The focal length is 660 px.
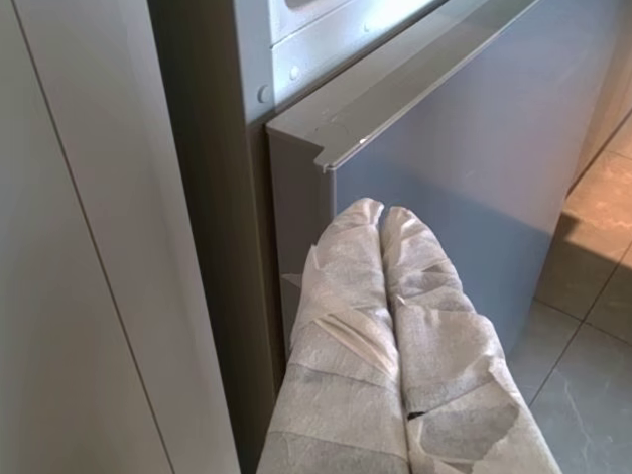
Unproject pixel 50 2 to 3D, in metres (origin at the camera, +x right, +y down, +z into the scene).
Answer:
(-0.109, -0.096, 0.275)

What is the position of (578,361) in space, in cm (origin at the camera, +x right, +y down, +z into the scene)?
(48.3, 23.1, 121.9)

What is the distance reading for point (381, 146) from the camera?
395 millimetres

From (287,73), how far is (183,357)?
21.3 centimetres

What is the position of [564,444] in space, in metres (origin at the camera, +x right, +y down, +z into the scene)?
(0.416, 0.348, 1.099)

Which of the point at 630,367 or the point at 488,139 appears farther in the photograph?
the point at 630,367

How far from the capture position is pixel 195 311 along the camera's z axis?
458 mm

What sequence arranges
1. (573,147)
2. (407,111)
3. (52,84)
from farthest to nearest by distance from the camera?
(573,147), (407,111), (52,84)

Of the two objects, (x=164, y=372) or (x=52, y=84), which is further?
(x=164, y=372)

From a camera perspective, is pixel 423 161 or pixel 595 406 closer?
pixel 423 161

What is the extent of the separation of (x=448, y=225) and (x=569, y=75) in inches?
10.14

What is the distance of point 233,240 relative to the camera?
455 mm

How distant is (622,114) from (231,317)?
1349 millimetres

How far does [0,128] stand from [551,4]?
0.459 meters

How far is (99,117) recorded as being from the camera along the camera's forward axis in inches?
12.63

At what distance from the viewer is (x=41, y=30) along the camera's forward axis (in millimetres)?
277

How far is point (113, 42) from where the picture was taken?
1.013 ft

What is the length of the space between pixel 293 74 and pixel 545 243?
27.80 inches

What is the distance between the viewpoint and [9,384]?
34.9 cm

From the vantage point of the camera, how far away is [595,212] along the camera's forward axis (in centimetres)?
151.8

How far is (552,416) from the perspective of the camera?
1138 mm

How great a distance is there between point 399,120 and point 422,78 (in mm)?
52

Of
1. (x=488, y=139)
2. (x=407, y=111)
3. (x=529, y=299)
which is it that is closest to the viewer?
(x=407, y=111)
